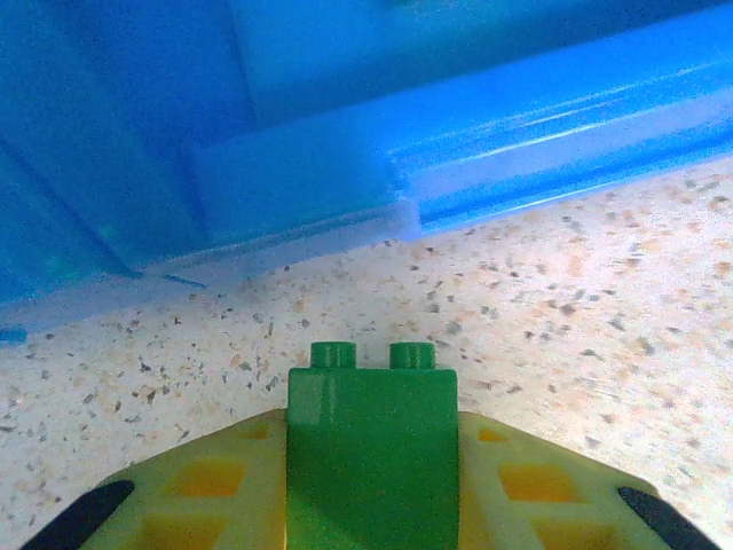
the blue bin at x=493, y=126 → the green brick at x=372, y=441 length (m) = 0.058
more distant: the spot at x=580, y=215 or the green brick at x=372, y=441 = spot at x=580, y=215
distance camera to the blue bin at x=493, y=126 (m) = 0.062
depth at the spot at x=355, y=39 (m) = 0.120
depth reading for the spot at x=699, y=393 (m) = 0.108
depth to the spot at x=296, y=446 (m) = 0.080
